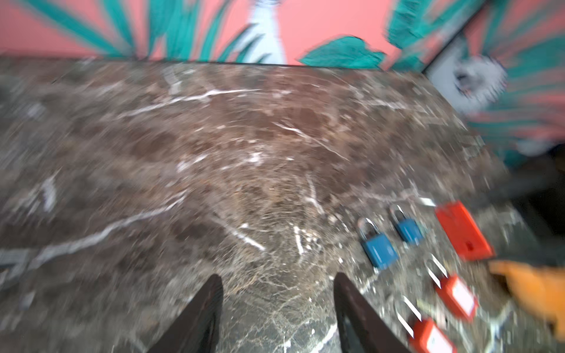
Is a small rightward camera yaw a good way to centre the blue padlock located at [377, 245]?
yes
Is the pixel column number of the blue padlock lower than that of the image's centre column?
no
